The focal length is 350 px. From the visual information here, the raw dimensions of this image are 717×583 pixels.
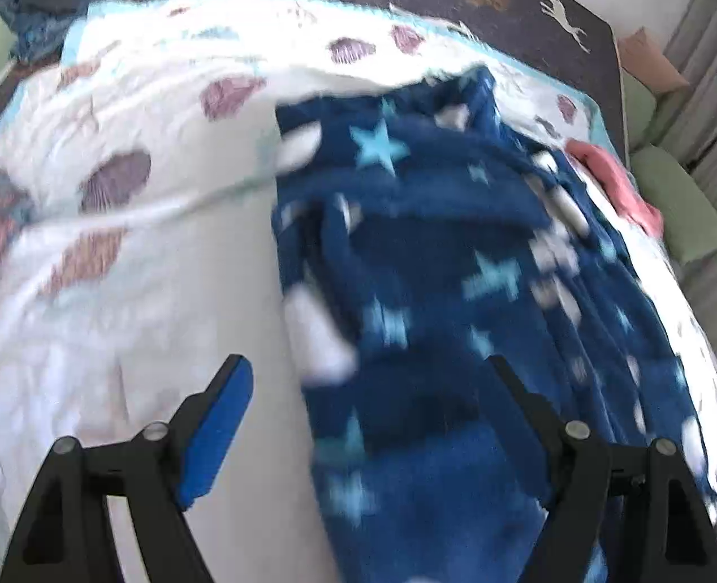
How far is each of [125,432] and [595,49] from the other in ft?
5.966

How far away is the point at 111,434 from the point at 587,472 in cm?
28.7

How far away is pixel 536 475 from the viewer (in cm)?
6.8

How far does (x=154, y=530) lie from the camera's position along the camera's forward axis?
0.045 m

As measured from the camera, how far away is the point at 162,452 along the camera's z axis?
6.6cm

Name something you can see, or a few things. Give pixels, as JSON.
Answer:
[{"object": "white shell-print bed cover", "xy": [124, 264]}]

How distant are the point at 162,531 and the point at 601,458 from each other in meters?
0.094

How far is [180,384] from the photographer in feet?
0.772

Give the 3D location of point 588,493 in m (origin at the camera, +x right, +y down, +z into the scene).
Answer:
(0.047, 0.042, 0.051)

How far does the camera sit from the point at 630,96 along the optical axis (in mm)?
1045

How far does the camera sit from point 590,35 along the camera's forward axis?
94.7 cm

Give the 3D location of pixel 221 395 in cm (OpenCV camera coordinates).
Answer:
(-3.8, 2.9, 8.9)

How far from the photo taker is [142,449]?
66mm

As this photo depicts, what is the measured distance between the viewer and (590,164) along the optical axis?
568mm
